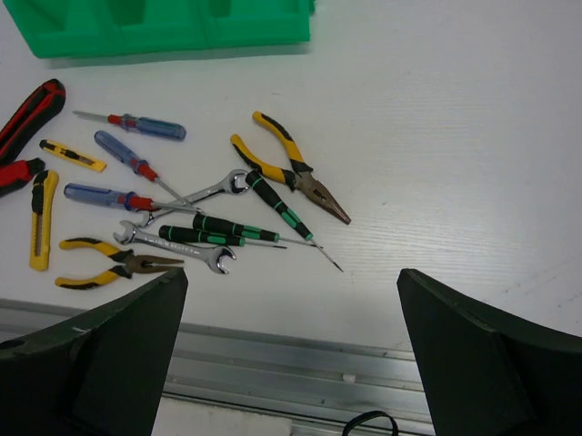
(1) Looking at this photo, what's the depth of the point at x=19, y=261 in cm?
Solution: 45.0 cm.
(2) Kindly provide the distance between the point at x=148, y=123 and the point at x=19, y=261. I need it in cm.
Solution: 24.4 cm.
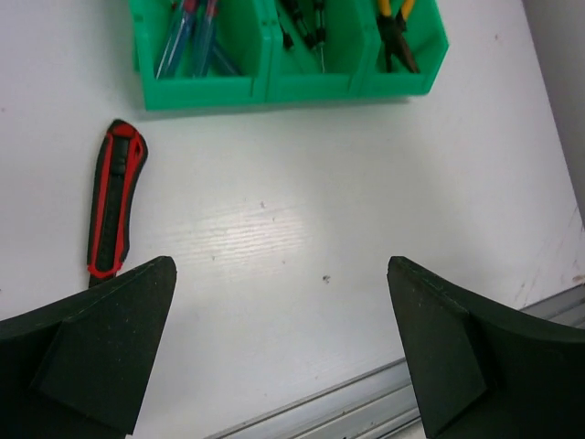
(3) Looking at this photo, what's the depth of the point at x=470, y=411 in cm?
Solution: 8.3 cm.
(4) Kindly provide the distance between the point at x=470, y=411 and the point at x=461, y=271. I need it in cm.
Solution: 45.0 cm.
